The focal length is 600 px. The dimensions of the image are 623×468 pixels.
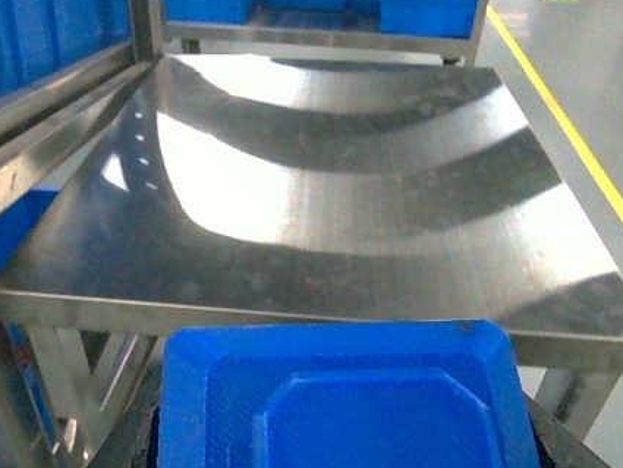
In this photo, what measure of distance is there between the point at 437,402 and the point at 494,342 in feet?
0.04

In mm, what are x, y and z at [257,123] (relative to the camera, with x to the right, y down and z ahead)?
(-72, -144, 780)

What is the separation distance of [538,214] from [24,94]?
1.856 ft

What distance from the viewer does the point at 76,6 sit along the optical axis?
839 millimetres

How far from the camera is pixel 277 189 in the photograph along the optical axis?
0.64 m

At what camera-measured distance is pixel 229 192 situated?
2.069 ft

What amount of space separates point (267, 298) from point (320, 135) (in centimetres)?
33.4

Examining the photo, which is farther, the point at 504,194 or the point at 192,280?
the point at 504,194

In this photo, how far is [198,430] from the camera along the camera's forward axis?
0.224 ft

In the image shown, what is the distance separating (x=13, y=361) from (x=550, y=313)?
47.0 centimetres

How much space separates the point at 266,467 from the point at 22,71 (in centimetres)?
76.9

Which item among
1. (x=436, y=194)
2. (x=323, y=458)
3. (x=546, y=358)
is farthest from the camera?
(x=436, y=194)

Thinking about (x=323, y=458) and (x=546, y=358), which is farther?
(x=546, y=358)

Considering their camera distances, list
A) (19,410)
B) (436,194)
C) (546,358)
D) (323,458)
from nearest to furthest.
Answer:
(323,458)
(546,358)
(19,410)
(436,194)

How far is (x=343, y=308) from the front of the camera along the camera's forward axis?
476mm

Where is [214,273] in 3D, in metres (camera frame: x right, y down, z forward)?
(-0.084, 0.034, 0.506)

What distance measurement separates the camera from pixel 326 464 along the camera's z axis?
0.229 ft

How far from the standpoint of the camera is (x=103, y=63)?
0.86m

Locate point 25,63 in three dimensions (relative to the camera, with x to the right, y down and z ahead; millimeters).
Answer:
(-356, -212, 717)

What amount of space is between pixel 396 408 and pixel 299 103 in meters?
0.80

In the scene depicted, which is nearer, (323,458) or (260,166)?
(323,458)

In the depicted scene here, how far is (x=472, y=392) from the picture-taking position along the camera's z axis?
0.07 m

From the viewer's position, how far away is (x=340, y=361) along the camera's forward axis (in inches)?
2.93
